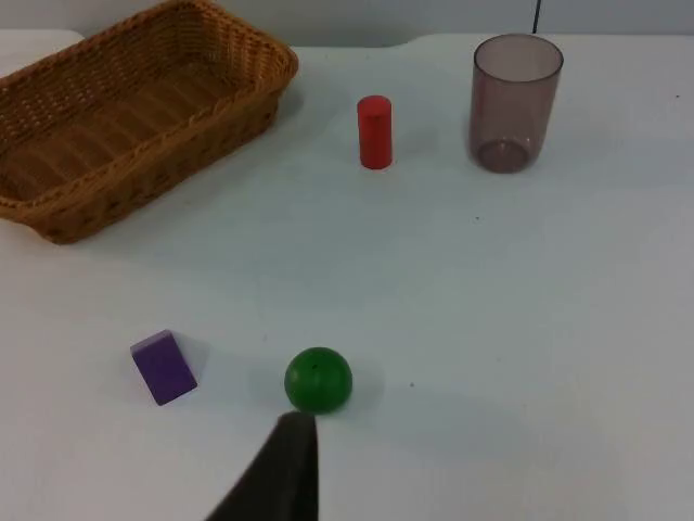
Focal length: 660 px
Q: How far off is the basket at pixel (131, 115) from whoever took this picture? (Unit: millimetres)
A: Seen from the camera, the basket at pixel (131, 115) lies at a depth of 657 millimetres.
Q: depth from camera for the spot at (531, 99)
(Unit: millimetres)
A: The spot at (531, 99) is at a depth of 511 millimetres.
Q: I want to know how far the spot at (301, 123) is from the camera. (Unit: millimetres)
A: The spot at (301, 123) is at a depth of 646 millimetres.
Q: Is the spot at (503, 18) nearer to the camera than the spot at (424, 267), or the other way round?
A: Of the spot at (424, 267) and the spot at (503, 18), the camera is closer to the spot at (424, 267).
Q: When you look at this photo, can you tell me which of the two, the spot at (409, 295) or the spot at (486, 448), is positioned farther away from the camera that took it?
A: In this photo, of the spot at (409, 295) and the spot at (486, 448), the more distant one is the spot at (409, 295).
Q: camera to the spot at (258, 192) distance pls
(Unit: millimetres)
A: The spot at (258, 192) has a depth from the camera of 583 millimetres.
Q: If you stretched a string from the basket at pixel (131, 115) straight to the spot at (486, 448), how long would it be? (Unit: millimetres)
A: The distance of the basket at pixel (131, 115) from the spot at (486, 448) is about 469 millimetres.
